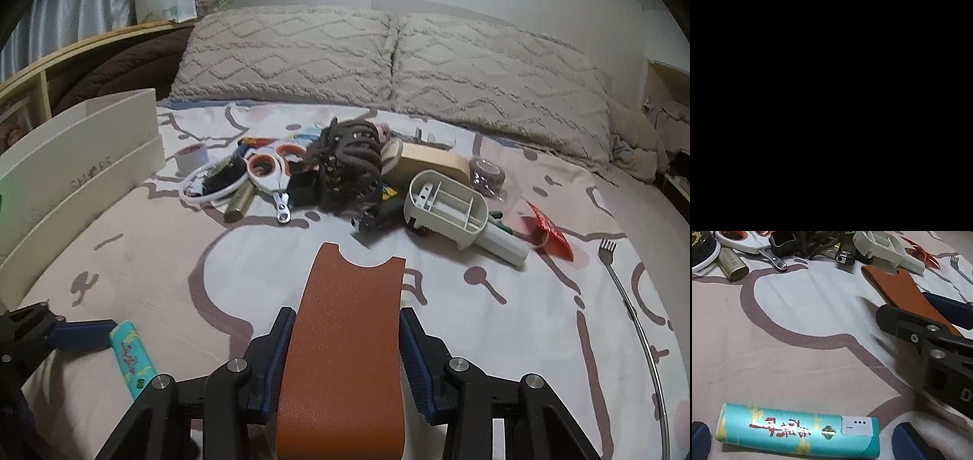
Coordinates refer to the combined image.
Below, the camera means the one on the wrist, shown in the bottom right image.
how far between pixel <923, 294> and the teal tube @ <796, 429> -> 0.143m
What's the depth of the teal tube @ <796, 429> in this frame? -> 0.092m
How much distance lies between pixel <732, 310> and pixel <828, 326>, point to point? -> 0.067m
Tell me if pixel <732, 310> is farther away than pixel <923, 294>. -> no
camera to pixel <828, 326> distance pls -> 0.151m
I'd like to know which is nearer the camera: pixel <781, 353> or pixel <776, 410>. -> pixel <776, 410>
